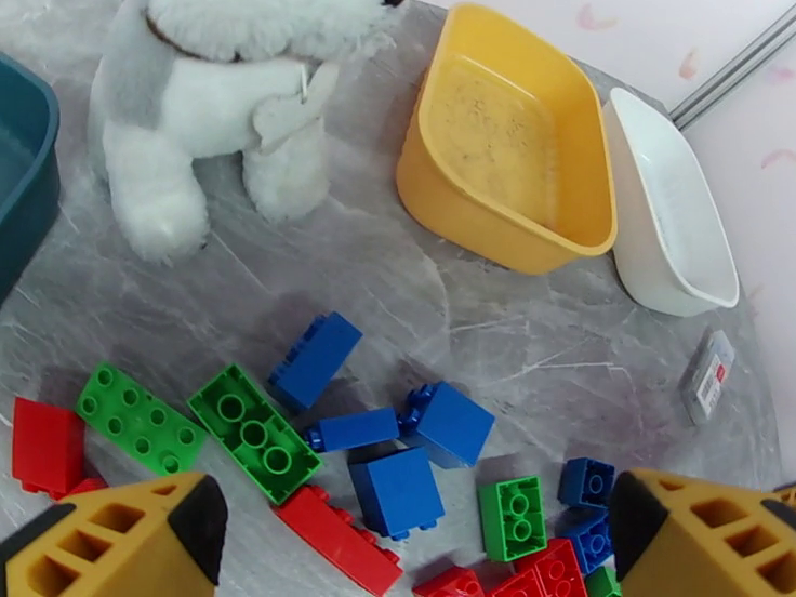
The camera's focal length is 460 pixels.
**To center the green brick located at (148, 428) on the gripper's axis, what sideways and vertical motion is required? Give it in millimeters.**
It's 124 mm to the left and 53 mm down in the gripper's frame.

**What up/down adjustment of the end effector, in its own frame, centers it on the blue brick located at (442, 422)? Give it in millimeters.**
For the arm to point straight at the blue brick located at (442, 422), its up/down shift in the end effector's frame is 83 mm down.

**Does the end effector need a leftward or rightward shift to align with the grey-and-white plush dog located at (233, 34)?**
Left, that's it.

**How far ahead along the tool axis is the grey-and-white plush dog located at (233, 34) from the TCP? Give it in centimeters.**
8.6 cm from the fingertips.

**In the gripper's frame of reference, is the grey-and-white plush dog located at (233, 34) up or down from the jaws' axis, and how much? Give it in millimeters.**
Shift 99 mm up.

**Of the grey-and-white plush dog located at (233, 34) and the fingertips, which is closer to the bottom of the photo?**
The fingertips are nearer the bottom of the photo than the grey-and-white plush dog located at (233, 34).

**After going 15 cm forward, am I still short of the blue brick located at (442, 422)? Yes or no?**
No.

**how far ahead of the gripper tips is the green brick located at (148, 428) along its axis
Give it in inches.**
Approximately 2.4 in.

